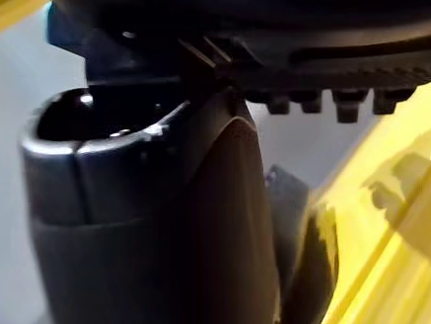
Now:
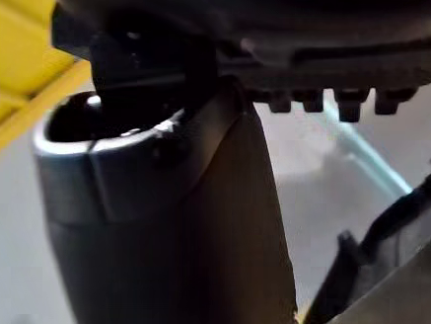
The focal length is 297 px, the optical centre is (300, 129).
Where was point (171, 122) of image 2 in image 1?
moved
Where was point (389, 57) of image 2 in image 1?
on the gripper
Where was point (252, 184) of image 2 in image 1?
on the gripper
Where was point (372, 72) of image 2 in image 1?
on the gripper
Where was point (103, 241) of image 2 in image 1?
on the gripper
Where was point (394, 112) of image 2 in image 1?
on the gripper
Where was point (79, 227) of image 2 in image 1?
on the gripper
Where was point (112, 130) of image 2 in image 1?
on the gripper
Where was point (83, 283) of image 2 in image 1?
on the gripper
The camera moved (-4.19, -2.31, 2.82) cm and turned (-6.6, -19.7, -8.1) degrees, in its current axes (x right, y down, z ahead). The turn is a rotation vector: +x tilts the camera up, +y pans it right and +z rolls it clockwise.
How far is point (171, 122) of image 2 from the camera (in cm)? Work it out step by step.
Same point in image 1: it moved, so can't triangulate
Depth by eye ≈ 5.0 cm
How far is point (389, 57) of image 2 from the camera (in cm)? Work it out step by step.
Same point in image 1: it moves with the camera, so can't triangulate
Depth by eye ≈ 6.6 cm
